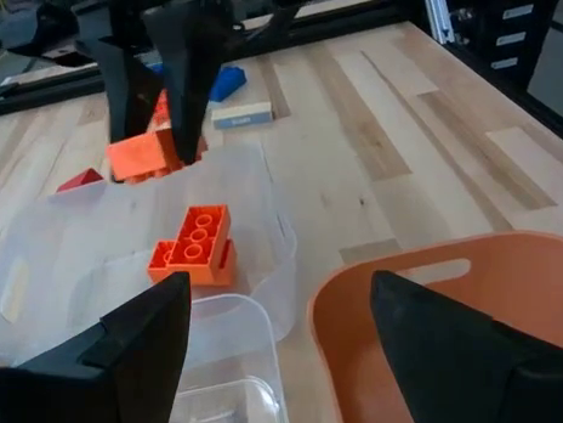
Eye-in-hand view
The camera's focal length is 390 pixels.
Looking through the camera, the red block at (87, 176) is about forty-three centimetres away.
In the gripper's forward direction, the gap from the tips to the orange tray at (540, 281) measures nine centimetres.
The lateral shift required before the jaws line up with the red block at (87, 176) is eighteen centimetres left.
